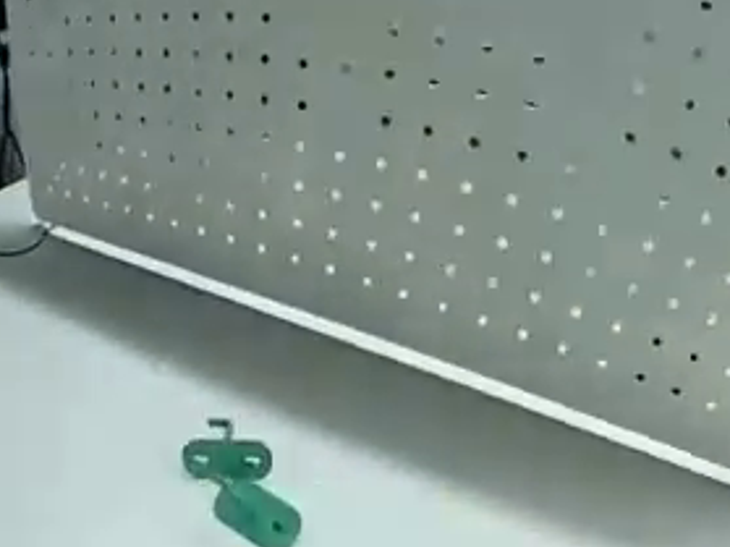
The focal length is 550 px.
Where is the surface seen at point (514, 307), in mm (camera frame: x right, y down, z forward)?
(87, 18, 316)

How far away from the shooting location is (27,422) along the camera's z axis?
0.27 meters

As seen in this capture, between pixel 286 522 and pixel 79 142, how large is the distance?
0.34m

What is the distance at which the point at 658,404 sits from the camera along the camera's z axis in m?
0.30

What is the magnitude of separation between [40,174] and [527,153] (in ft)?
1.36

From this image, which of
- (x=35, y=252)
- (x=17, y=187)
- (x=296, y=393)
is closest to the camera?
(x=296, y=393)

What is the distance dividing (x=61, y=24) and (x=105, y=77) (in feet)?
0.22

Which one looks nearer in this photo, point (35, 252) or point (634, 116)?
point (634, 116)

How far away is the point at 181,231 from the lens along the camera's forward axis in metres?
0.40

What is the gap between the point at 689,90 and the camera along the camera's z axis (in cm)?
22.5

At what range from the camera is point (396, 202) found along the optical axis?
0.32 meters

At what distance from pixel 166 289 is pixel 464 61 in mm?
276

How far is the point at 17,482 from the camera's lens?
0.23m

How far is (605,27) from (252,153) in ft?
0.73

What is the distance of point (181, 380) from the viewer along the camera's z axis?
0.32m

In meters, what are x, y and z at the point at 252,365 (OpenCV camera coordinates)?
(-0.071, 0.058, 0.344)

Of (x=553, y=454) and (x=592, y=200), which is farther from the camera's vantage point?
(x=553, y=454)

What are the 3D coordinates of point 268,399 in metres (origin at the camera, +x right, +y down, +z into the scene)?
(-0.056, 0.074, 0.318)

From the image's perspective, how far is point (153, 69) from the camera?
1.123 feet

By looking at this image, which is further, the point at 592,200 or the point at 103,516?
the point at 592,200

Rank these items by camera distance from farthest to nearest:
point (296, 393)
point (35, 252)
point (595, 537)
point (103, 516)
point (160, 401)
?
1. point (35, 252)
2. point (296, 393)
3. point (160, 401)
4. point (595, 537)
5. point (103, 516)

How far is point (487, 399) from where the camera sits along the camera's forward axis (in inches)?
13.45

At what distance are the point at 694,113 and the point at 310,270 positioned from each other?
25.4 centimetres
